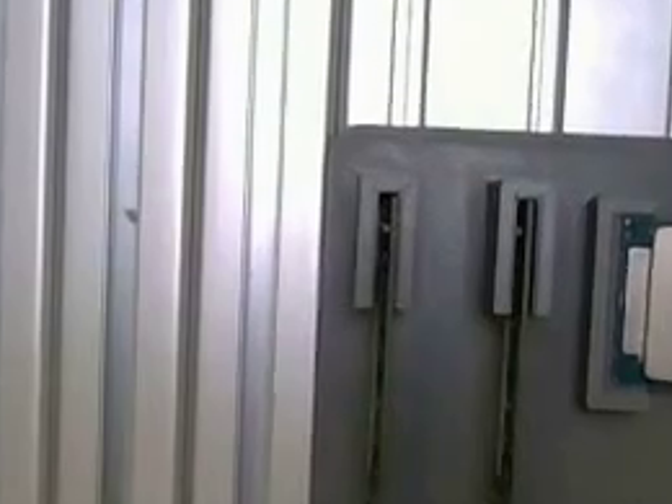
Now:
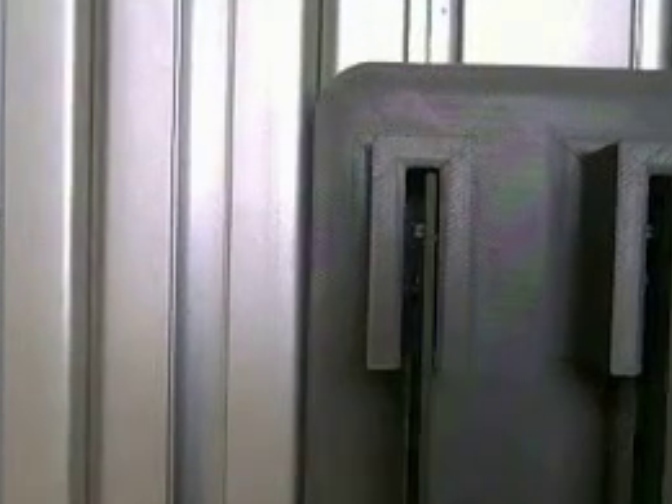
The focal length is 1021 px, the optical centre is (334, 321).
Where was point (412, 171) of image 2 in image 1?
[382, 194]
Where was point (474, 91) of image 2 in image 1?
[425, 143]
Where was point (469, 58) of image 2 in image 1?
[427, 121]
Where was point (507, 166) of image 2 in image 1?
[446, 189]
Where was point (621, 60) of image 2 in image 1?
[521, 124]
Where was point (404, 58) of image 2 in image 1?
[387, 121]
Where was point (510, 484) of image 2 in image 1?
[443, 380]
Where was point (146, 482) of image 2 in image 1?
[223, 376]
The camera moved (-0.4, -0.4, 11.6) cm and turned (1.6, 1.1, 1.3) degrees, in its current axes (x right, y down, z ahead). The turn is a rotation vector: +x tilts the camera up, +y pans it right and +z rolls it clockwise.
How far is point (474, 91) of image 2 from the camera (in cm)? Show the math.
Match in image 1: (425, 143)
Lens distortion: small
Without the rotation = (425, 143) rotated by (-1.6, -1.1, -1.3) degrees = (401, 171)
Shift in y = 171 - 91 = 80 px
Pixels from centre = 171 - 321 = -150 px
Depth = (focal length · move down - pixels from centre · move ahead) / shift = (1021 · (-0.4) - (-150) · 11.6) / 80 = (-408.4 - (-1740)) / 80 = 1331.6 / 80 = 16.6 cm
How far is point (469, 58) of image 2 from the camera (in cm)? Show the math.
Match in image 1: (427, 121)
Lens distortion: small
Without the rotation = (427, 121) rotated by (-1.6, -1.1, -1.3) degrees = (403, 149)
Shift in y = 149 - 58 = 91 px
Pixels from centre = 149 - 321 = -172 px
Depth = (focal length · move down - pixels from centre · move ahead) / shift = (1021 · (-0.4) - (-172) · 11.6) / 91 = (-408.4 - (-1995.2)) / 91 = 1586.8 / 91 = 17.4 cm
